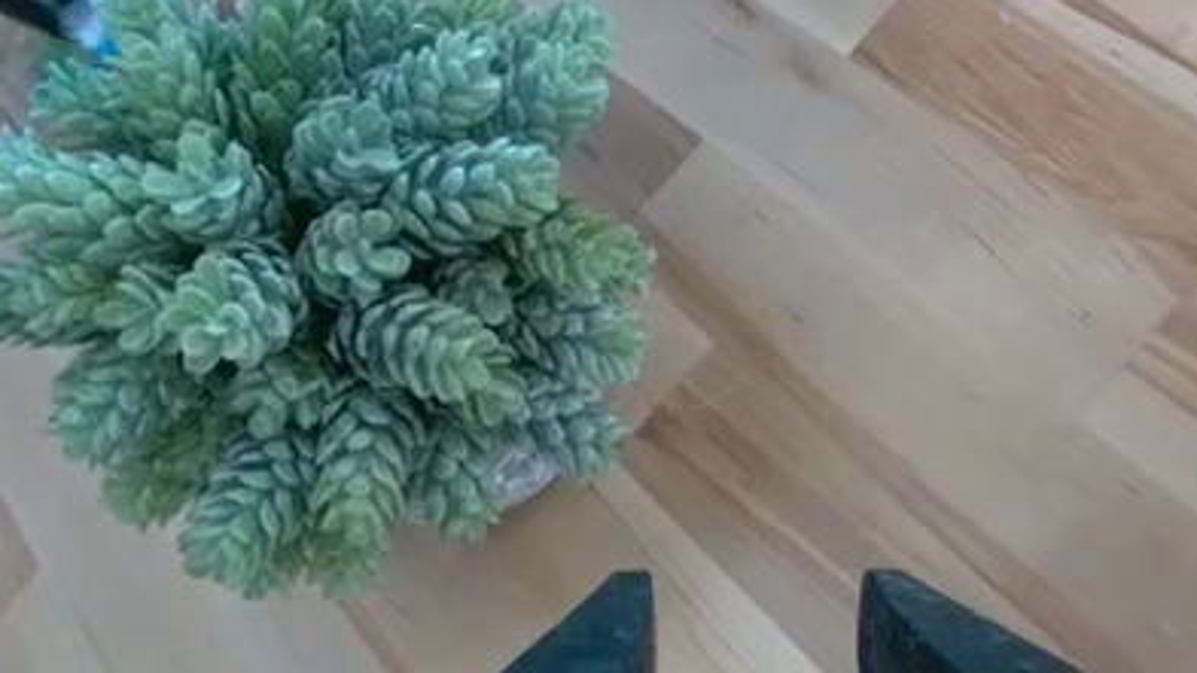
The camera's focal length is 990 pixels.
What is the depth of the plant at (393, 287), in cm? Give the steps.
True size ≈ 13.0 cm
Edge pixels: (22, 134), (621, 382)
Apparent size = √((621 - 22)² + (382 - 134)²) = 648 px
Depth = focal length × true size / apparent size = 990 × 13.0 / 648 = 19.9 cm
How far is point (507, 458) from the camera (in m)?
0.24
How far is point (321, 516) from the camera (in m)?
0.19
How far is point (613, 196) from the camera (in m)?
0.31
